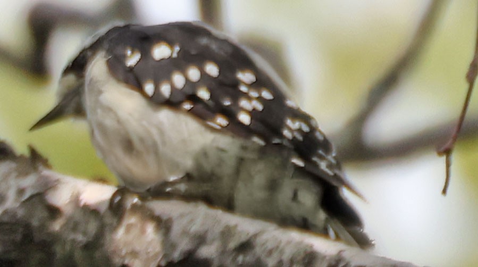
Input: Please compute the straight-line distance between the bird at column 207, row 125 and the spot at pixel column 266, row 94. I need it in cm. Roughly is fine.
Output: 3 cm
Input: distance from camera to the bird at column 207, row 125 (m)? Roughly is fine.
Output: 0.29 m
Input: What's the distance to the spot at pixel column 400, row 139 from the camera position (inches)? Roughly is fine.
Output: 14 in
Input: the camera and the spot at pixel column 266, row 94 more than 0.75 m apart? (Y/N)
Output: N
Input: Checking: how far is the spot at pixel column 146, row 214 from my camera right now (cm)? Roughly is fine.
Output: 25 cm
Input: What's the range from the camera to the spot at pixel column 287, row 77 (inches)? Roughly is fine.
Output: 14 in
